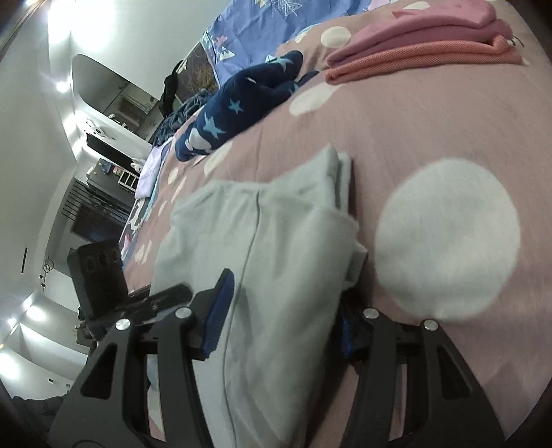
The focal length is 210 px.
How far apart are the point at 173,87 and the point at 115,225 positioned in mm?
4266

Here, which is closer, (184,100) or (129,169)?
(184,100)

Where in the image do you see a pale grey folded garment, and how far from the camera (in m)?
[276,241], 0.115 m

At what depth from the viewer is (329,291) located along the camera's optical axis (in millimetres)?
80

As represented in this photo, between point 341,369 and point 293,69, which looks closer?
point 341,369

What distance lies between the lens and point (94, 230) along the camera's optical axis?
3.557m

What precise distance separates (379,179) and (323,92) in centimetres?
13.0

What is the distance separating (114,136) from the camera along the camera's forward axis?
2.396 meters

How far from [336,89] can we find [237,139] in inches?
7.31

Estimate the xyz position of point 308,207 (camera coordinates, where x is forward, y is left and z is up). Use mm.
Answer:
(106, -16, 5)

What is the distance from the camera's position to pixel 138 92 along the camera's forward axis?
2.830 m

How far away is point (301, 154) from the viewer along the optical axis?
151 mm

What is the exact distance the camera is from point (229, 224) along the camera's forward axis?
0.169 m

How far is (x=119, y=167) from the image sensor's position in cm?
343.9

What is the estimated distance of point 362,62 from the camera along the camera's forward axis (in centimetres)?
13.3

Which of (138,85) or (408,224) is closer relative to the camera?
(408,224)

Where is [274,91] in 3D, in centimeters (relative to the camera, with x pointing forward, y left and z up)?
(27.5, 0.3, 18.8)

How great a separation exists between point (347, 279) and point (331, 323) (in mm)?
20
